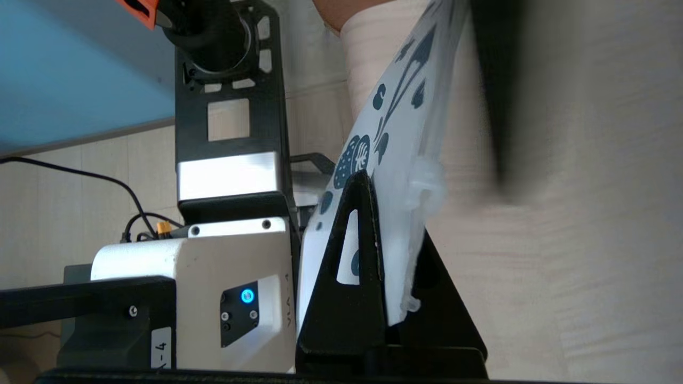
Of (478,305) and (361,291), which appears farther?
(478,305)

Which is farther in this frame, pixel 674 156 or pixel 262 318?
pixel 262 318

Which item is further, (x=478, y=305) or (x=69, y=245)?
(x=69, y=245)

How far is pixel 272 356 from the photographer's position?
0.34m

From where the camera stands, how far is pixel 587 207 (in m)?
0.27

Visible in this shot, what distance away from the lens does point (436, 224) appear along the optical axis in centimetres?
28.9

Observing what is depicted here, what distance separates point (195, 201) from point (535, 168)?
0.39 meters

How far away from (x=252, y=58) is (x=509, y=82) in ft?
1.09

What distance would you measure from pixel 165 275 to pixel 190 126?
1.092ft

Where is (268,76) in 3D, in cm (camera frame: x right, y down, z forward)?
(-10.2, -16.2, 47.8)

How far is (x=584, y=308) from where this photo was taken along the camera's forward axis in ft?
0.85

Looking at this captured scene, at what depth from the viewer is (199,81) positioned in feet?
1.59

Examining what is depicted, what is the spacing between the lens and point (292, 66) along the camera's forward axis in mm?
1259

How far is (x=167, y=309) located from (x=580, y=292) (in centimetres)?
29.1

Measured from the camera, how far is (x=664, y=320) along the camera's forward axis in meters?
0.25

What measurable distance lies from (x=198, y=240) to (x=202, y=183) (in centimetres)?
24.7

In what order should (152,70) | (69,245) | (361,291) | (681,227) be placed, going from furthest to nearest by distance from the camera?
(69,245) > (152,70) > (681,227) > (361,291)

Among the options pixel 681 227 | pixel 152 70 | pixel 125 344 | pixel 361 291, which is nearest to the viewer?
pixel 361 291

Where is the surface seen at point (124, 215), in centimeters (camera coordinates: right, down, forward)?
(-83.4, 8.9, 131.4)

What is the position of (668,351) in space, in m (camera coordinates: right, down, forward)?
(0.237, 0.116, 0.245)

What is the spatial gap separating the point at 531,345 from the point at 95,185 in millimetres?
1598

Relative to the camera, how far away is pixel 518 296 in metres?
0.27

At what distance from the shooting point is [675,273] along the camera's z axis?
25.2cm
